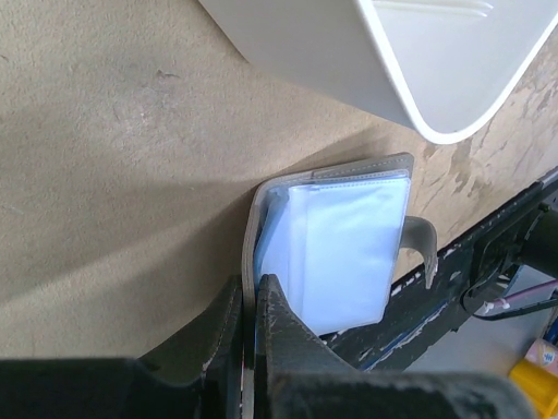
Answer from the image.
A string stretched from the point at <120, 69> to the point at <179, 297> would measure 10 cm.
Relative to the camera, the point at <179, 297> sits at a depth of 18 cm.
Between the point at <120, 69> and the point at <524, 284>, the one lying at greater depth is the point at <524, 284>.
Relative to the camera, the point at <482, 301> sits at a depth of 44 cm.
